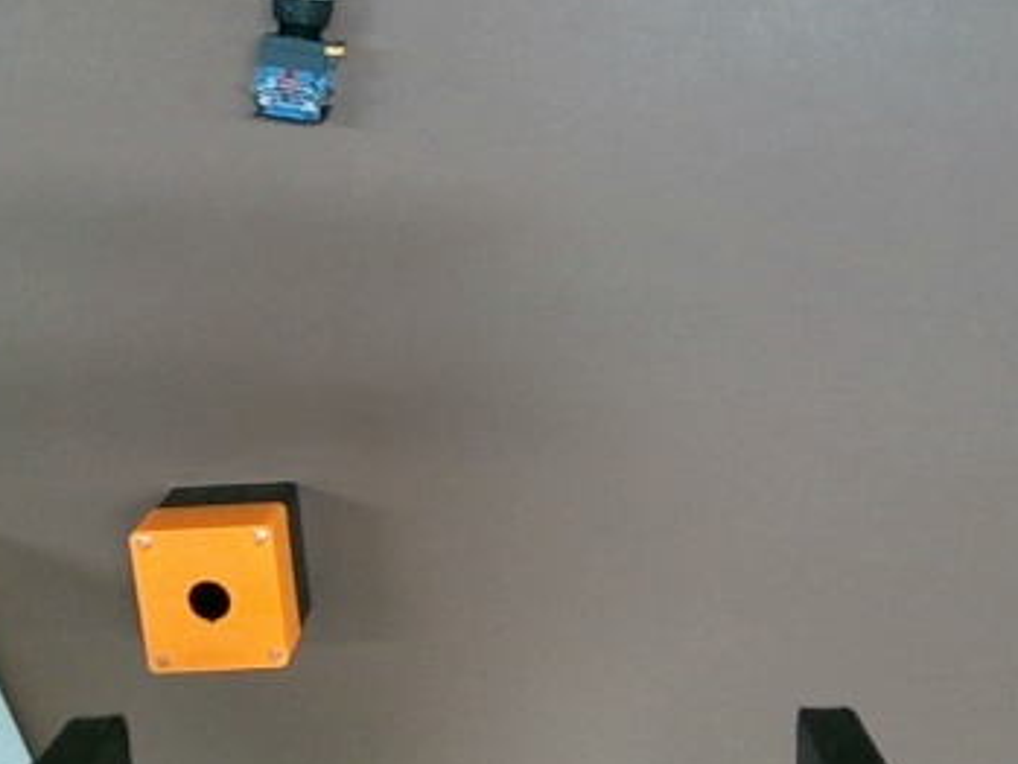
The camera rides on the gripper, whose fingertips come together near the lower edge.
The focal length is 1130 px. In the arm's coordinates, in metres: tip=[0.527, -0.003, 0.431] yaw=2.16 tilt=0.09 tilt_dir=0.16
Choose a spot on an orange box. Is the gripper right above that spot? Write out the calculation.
Orange box: pixel (220, 564)
Where the gripper would land: (542, 268)
Error right in the image ≈ -0.163 m
Error up in the image ≈ -0.140 m
Image right, in the arm's axes = (cos(yaw), sin(yaw)) = (cos(2.16), sin(2.16)) = (-0.556, 0.831)
Image up, in the arm's axes = (-sin(yaw), cos(yaw)) = (-0.831, -0.556)
Move = error right · image right + error up · image up = -0.163 · (-0.556, 0.831) + (-0.140) · (-0.831, -0.556) = (0.207, -0.058) m
New position = tip + move = (0.527, -0.003) + (0.207, -0.058) = (0.734, -0.061) m
Length of the move = √(0.207² + (-0.058)²) = 0.215 m
Lined up (within 0.02 m)? 0.215 ≥ 0.02, so no
